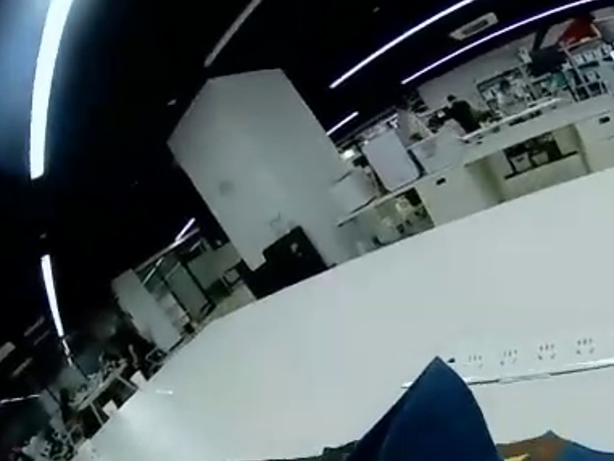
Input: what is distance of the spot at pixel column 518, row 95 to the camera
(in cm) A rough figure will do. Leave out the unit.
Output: 440
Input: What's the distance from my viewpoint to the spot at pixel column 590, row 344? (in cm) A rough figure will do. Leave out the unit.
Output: 22
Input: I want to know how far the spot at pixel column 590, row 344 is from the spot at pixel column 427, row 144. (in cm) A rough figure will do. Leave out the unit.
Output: 202
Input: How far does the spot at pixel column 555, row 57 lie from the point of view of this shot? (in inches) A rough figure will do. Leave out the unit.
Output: 154
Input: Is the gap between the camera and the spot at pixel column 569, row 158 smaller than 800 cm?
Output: yes
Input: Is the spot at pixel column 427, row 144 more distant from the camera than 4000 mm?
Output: no
